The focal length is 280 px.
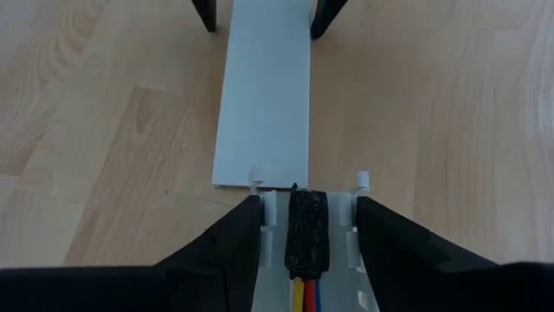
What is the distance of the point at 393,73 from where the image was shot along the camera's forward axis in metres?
0.17

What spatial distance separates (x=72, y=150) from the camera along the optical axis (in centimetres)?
16.0

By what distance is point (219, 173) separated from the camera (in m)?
0.15

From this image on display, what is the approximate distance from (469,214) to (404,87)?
8.0 centimetres

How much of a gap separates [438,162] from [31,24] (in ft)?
0.89

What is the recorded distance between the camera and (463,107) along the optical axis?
0.547 feet

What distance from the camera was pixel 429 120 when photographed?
0.16 metres

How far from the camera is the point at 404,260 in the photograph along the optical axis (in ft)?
0.22

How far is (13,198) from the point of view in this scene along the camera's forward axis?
0.15 m

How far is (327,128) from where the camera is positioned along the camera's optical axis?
16.3 cm

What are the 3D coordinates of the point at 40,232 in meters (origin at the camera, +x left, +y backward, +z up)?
(0.126, -0.147, -0.039)

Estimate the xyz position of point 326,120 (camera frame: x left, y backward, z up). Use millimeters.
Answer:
(-28, -165, 21)

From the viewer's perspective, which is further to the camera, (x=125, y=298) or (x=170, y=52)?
(x=170, y=52)

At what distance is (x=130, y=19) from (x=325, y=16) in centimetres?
13.0

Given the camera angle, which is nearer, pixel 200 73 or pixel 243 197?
pixel 243 197

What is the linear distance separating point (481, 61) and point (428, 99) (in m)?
0.05

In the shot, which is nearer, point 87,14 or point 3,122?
point 3,122

